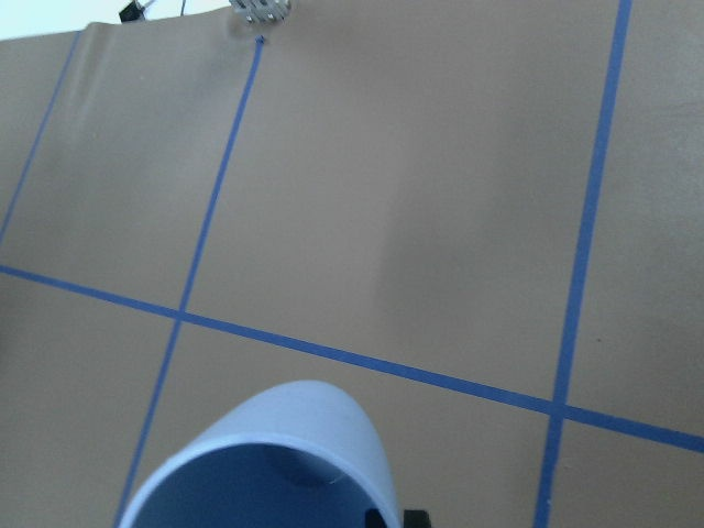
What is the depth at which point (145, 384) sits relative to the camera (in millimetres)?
554

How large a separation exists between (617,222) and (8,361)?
0.73 meters

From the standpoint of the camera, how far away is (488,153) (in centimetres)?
45.9

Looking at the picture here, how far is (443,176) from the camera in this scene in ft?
1.55

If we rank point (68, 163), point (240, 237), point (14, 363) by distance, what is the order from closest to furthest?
point (240, 237), point (14, 363), point (68, 163)

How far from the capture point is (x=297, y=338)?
488mm

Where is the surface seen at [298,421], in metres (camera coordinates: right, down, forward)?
(-0.015, 0.044, 0.141)

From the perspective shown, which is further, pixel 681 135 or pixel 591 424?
pixel 681 135

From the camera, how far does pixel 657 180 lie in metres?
0.39

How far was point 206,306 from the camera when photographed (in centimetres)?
54.9

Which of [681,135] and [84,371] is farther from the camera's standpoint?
[84,371]

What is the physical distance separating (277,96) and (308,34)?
0.08 metres

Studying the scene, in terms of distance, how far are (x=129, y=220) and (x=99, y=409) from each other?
0.757 feet

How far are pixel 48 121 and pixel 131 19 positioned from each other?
0.22 metres

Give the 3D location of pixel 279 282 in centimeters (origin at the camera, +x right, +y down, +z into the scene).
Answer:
(-7.4, 2.0, 51.6)

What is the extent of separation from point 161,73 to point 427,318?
20.55 inches

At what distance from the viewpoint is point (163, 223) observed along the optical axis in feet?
2.02

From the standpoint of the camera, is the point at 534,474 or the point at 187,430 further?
the point at 187,430

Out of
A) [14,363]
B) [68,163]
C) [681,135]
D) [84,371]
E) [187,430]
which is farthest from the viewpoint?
[68,163]

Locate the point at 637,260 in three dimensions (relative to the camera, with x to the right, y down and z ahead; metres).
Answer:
(0.216, -0.002, 0.383)

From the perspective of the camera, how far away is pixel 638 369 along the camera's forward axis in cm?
36.3

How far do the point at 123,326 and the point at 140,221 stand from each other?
0.433 feet

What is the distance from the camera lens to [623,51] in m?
0.43
